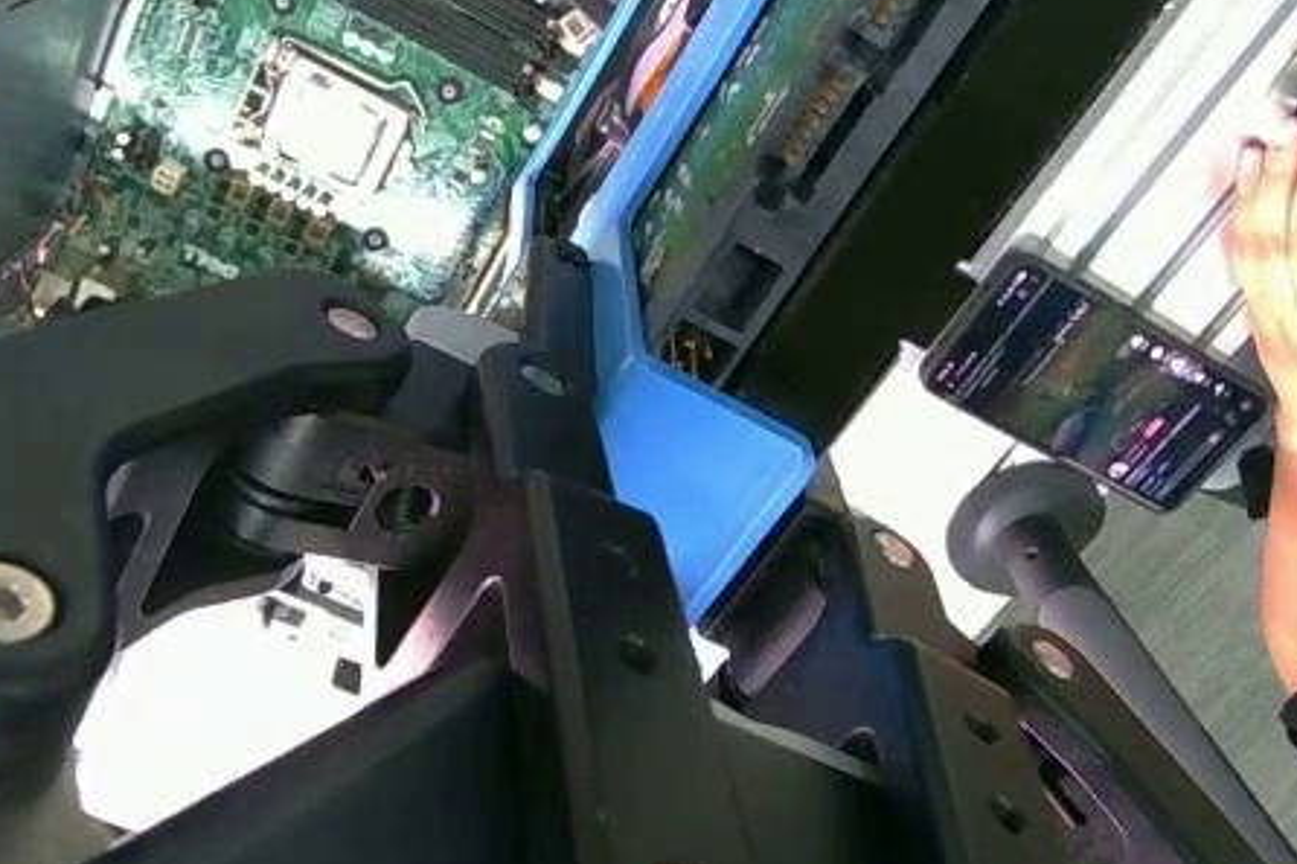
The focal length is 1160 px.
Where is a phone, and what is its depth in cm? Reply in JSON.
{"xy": [1042, 356], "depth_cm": 54.3}
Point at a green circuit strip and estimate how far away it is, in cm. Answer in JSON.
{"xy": [763, 109], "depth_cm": 12.8}
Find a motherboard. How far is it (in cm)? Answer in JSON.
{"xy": [335, 77], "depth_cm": 47.2}
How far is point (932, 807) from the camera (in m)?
0.085
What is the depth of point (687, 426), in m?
0.123
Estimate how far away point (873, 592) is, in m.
0.115
